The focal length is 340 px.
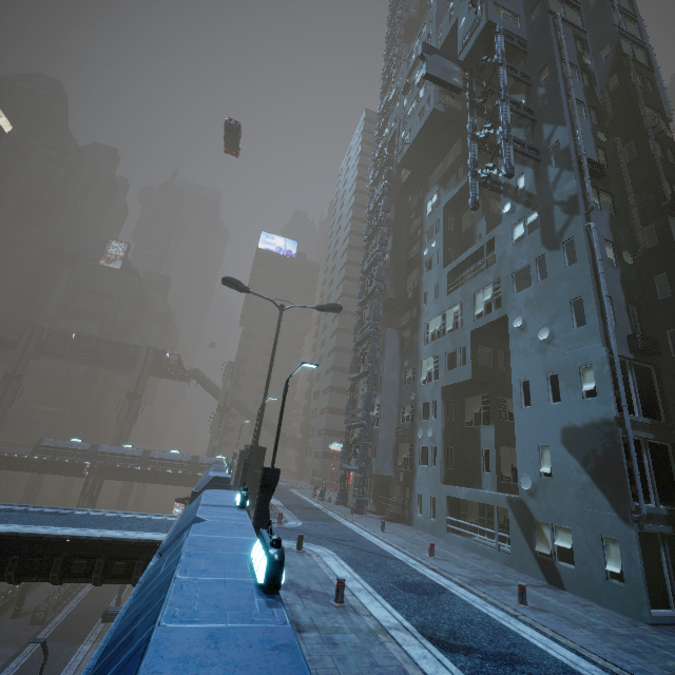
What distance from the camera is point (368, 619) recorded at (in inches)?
321

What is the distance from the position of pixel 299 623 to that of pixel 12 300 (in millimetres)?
99853

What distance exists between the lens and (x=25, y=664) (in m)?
23.3

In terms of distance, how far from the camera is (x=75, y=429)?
62344mm

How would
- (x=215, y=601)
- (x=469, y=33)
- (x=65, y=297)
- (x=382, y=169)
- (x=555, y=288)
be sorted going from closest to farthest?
(x=215, y=601), (x=555, y=288), (x=469, y=33), (x=382, y=169), (x=65, y=297)

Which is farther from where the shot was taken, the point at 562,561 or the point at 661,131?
the point at 661,131

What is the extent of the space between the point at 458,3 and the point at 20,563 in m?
41.8

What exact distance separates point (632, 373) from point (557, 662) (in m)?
10.5

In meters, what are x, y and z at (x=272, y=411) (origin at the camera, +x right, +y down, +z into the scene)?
(-14.10, 16.17, 73.38)

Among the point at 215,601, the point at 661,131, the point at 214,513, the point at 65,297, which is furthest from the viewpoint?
the point at 65,297

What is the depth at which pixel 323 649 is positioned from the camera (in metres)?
6.68

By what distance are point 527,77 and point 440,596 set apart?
89.0 feet

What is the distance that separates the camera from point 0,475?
67.7m

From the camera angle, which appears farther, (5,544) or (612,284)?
(612,284)

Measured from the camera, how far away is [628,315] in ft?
46.1

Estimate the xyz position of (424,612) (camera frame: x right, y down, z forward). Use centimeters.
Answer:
(233, 736, 905)

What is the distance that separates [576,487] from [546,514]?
1804 millimetres

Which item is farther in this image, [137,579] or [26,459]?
[26,459]

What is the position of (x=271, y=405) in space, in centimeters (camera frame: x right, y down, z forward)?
(-1442, 1488, 7381)

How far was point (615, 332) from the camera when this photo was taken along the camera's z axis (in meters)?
13.5

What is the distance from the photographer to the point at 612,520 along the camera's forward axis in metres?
11.4

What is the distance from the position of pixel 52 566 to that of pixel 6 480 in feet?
263

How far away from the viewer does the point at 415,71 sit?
107 ft
